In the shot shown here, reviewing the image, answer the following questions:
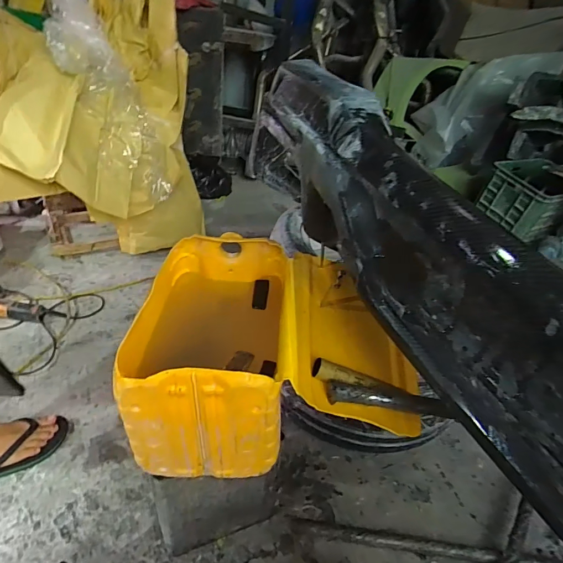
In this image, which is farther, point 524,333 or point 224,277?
point 224,277

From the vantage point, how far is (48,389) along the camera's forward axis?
109.5cm

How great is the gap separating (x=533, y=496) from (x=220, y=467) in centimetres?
41.9

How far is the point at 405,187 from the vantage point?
0.433 m

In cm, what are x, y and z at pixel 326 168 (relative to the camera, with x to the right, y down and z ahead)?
(6.3, -16.0, 55.8)

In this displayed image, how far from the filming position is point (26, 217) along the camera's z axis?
1.883 meters

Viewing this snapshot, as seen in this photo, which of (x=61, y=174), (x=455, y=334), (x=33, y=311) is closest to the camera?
(x=455, y=334)

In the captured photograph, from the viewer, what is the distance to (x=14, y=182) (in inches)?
44.76

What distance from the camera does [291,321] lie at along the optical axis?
64.8 cm

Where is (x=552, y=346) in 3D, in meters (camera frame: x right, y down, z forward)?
(0.212, 0.051, 0.306)

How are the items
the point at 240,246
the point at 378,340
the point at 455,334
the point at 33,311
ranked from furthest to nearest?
the point at 33,311
the point at 240,246
the point at 378,340
the point at 455,334

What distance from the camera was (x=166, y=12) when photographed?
1.329m

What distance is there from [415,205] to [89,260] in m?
1.531

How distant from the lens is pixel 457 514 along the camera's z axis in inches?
35.69

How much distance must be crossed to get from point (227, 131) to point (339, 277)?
2.277 m

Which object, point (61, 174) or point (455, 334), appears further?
point (61, 174)

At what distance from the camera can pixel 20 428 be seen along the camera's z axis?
0.932 metres

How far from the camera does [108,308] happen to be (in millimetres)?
1407

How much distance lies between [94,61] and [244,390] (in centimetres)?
126.7

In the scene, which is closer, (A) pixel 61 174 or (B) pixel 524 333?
(B) pixel 524 333

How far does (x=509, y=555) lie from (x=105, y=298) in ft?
4.513

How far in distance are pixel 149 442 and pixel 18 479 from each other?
56.9 centimetres

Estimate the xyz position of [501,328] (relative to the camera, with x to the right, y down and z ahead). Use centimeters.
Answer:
(20.2, 4.3, 36.0)
